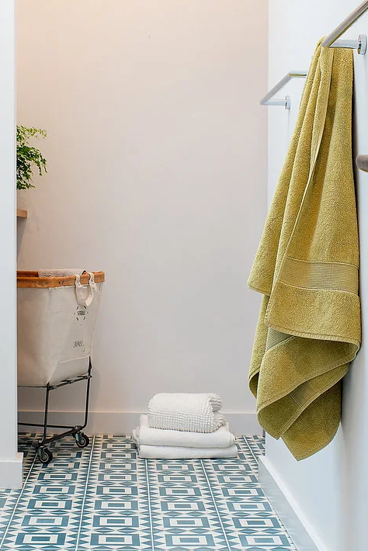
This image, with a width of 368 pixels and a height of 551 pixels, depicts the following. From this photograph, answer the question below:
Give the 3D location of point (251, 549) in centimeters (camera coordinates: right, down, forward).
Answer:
(18, 74, 257)

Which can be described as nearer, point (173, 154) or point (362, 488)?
point (362, 488)

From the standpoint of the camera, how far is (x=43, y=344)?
134 inches

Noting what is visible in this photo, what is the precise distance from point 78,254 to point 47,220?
0.20 m

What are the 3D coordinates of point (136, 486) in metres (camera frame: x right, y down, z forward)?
(-0.16, 0.71, 3.18)

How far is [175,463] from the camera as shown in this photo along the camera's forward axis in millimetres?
3514

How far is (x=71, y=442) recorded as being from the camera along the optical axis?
379 centimetres

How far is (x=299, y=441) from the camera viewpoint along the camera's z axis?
216 centimetres

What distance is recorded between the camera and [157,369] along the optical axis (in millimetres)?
4024

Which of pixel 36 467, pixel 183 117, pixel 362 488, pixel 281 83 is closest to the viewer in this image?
pixel 362 488

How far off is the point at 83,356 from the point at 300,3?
61.9 inches

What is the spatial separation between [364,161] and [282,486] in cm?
186

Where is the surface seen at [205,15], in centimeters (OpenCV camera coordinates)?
(9, -107, 398)

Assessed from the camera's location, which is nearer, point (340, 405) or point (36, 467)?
point (340, 405)

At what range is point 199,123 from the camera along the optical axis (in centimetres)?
399

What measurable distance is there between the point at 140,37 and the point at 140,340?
4.13 feet

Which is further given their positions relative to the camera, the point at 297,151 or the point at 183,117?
the point at 183,117

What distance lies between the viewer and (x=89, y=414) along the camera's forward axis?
3.97m

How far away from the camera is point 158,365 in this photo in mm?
4025

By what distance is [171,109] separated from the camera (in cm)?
399

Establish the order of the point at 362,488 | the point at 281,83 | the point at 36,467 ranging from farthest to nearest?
the point at 36,467 > the point at 281,83 > the point at 362,488

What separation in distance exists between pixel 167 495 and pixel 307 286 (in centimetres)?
127

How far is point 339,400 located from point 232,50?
219 cm
